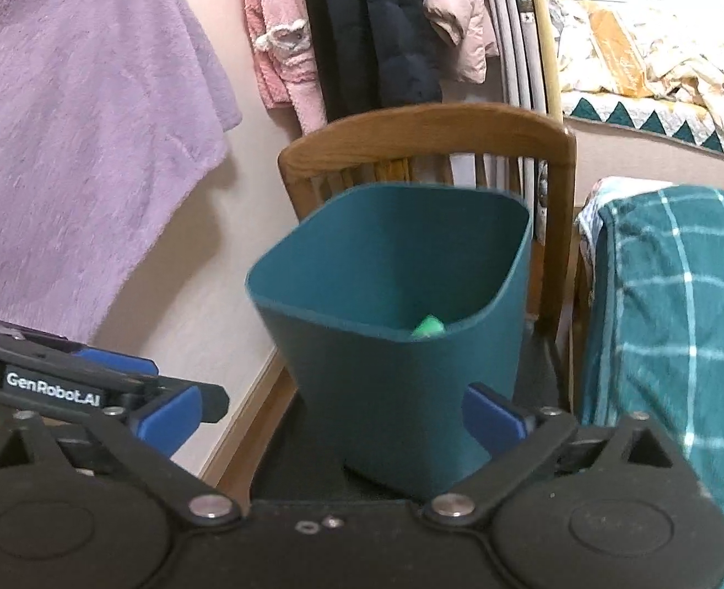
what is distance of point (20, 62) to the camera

I'd say 35.2 cm.

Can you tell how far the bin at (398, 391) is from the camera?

29.4 cm, roughly.

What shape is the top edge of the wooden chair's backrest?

A gentle curve

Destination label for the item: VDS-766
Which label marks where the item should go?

The item should go to the place labelled VDS-766.

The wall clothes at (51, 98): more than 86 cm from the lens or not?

No.

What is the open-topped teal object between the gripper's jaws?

It is a bin.

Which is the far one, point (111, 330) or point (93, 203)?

Point (111, 330) sits farther back.

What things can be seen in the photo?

Bin, wooden chair, hanging clothes, purple cloth, bedding, gripper

